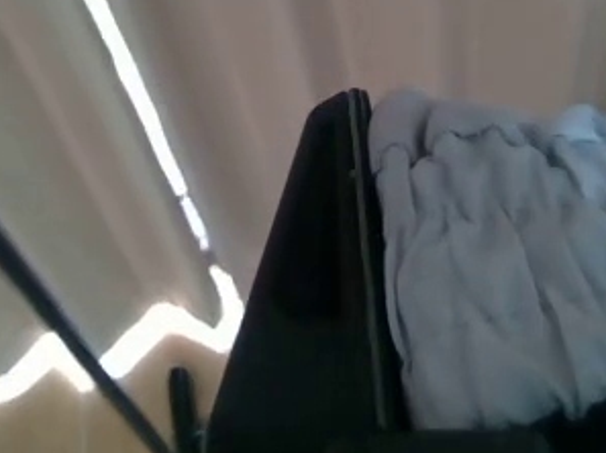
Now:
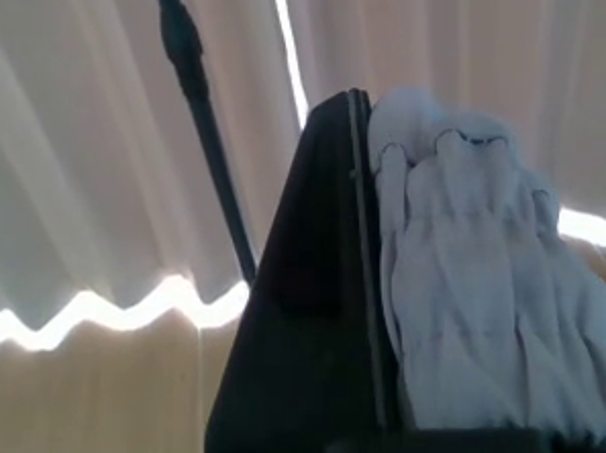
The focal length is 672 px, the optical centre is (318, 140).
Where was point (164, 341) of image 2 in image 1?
[41, 411]
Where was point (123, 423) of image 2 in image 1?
out of view
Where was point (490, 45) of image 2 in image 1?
[372, 28]
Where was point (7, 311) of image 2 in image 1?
out of view
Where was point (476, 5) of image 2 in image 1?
out of view
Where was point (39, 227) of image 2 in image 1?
out of view
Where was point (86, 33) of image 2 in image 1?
out of view
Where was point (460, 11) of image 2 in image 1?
out of view
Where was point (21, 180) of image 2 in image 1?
out of view
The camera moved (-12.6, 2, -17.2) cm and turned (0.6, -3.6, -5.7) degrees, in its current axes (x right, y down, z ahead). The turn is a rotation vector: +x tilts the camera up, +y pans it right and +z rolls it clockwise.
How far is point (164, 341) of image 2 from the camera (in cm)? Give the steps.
Match in image 1: (41, 411)
Lens distortion: small
Without the rotation = (41, 411) rotated by (-0.6, 3.6, 5.7) degrees = (63, 386)
Shift in x = 63 - 164 = -101 px
Pixels from centre = 63 - 318 = -255 px
Depth = (focal length * move right - pixels from centre * move ahead) / shift = (672 * (-12.6) - (-255) * (-17.2)) / (-101) = (-8467.2 - 4386) / (-101) = -12853.2 / (-101) = 127.3 cm
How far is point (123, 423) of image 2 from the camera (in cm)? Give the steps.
Match in image 1: out of view, so can't triangulate
Estimated depth ~ 117.2 cm
